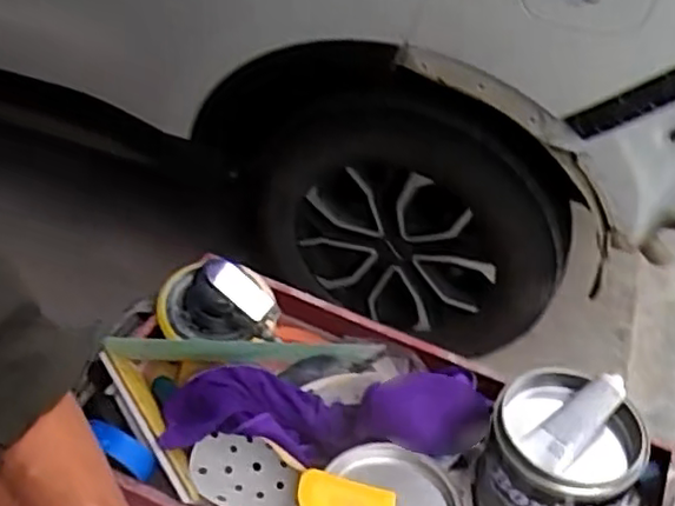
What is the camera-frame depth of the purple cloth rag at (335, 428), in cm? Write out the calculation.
Edges: (163, 414), (489, 420)
Actual size across the view ≈ 35.9 cm
Apparent size = √((489 - 163)² + (420 - 414)²) = 326 px
Focal length ≈ 770 px
Depth = focal length · actual size / apparent size = 770 · 35.9 / 326 = 84.8 cm
